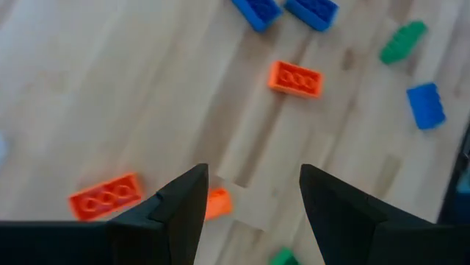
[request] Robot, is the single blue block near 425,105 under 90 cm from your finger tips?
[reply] Yes
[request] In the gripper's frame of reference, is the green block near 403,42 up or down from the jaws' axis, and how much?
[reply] 6.4 cm up
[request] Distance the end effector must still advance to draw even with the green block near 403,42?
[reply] About 25.6 cm
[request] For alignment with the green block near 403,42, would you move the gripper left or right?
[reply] Right
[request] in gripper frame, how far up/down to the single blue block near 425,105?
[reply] 2.3 cm down
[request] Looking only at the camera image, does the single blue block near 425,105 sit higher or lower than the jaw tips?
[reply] Higher
